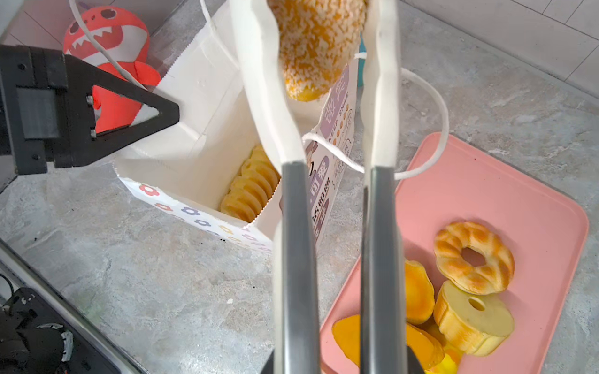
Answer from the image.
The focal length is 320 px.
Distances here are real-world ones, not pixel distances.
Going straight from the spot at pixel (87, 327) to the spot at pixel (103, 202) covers 17 centimetres.
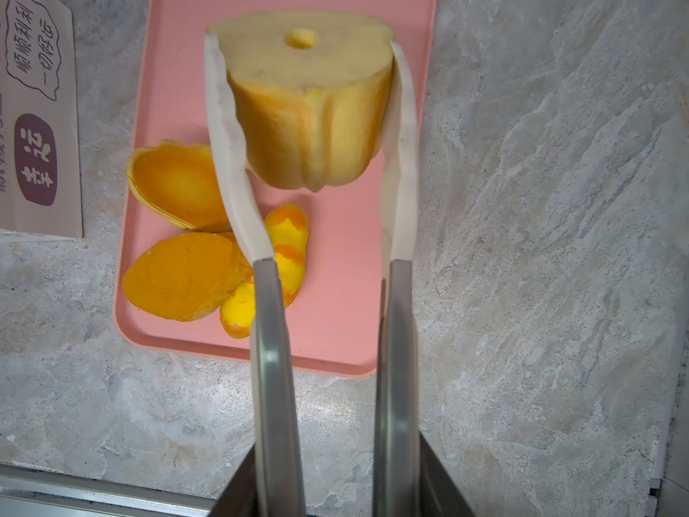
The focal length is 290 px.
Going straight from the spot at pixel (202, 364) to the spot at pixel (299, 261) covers 14 centimetres.
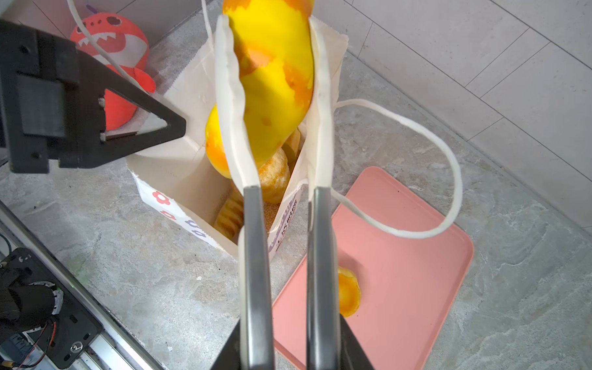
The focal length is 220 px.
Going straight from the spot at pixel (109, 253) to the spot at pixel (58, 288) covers 8 centimetres.
